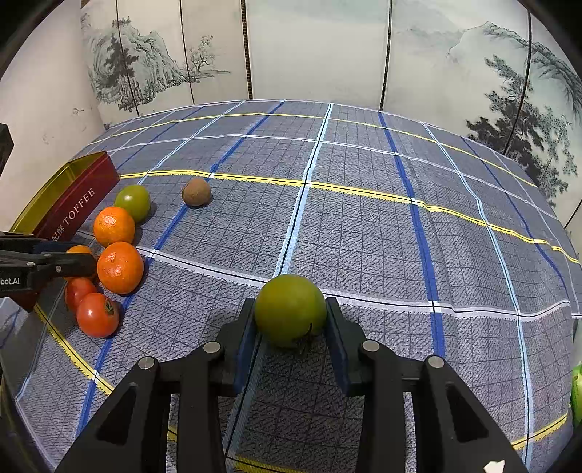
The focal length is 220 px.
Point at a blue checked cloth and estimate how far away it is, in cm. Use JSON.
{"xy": [364, 226], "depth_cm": 17.1}
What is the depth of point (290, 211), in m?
0.184
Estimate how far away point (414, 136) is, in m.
0.311
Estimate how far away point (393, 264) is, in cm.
14.6
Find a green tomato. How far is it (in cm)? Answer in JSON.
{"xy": [290, 309], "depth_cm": 9.4}
